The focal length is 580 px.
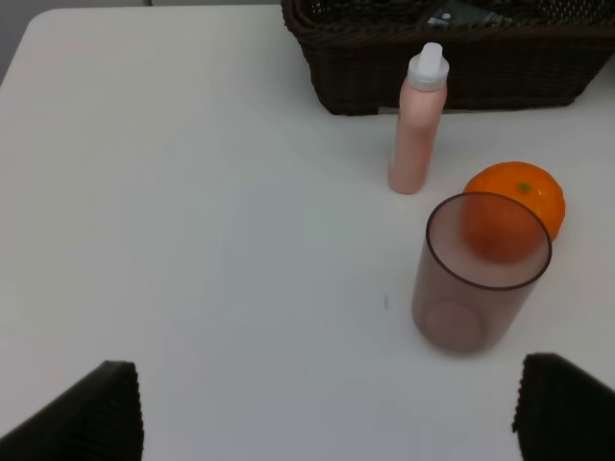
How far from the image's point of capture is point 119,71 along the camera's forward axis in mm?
574

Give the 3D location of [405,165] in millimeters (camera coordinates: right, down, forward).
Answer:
(79, -49, 465)

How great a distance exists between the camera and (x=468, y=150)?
51.7 cm

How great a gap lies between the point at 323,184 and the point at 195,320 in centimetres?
15.8

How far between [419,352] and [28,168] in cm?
35.6

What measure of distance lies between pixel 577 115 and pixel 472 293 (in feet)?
0.996

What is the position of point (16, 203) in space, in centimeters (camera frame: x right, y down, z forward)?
(-23.5, -2.0, 48.0)

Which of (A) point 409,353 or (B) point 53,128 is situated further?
(B) point 53,128

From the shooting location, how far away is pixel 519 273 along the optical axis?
35.1 cm

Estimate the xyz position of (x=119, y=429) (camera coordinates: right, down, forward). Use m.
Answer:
(-0.033, 0.036, 0.104)

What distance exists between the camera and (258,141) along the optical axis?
0.521m

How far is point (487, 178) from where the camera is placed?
427mm

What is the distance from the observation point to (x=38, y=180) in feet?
1.621

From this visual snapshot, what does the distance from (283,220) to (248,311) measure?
0.281ft

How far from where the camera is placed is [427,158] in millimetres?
466

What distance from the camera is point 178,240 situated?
459mm

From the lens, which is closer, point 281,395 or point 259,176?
point 281,395

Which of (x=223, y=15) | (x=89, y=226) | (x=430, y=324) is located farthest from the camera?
(x=223, y=15)

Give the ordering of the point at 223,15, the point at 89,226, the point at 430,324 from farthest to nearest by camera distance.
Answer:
the point at 223,15 > the point at 89,226 > the point at 430,324

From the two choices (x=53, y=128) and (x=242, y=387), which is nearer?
(x=242, y=387)

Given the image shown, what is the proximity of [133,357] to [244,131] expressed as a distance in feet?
0.741

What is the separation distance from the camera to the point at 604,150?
1.696 feet

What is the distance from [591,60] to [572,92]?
0.146 feet
